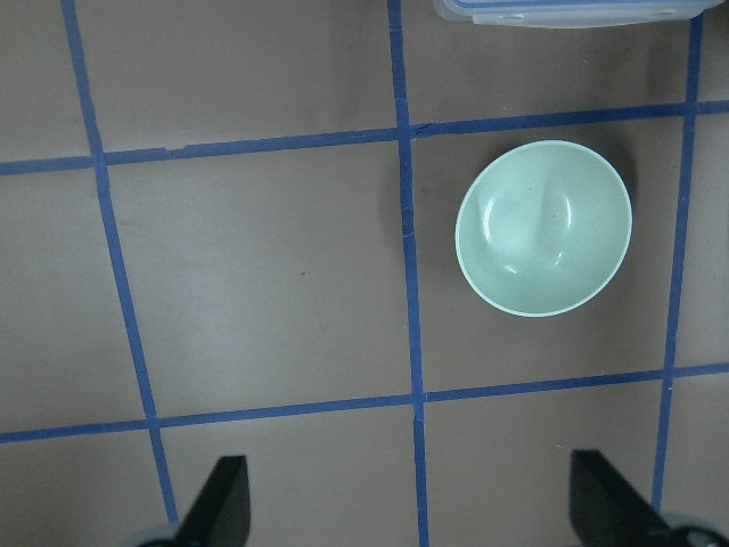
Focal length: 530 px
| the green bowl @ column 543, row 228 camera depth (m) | 0.449 |
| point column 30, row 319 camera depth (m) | 0.456 |
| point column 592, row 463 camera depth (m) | 0.134 |
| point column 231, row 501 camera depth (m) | 0.128 |
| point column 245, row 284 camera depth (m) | 0.456 |
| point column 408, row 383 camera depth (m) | 0.490 |
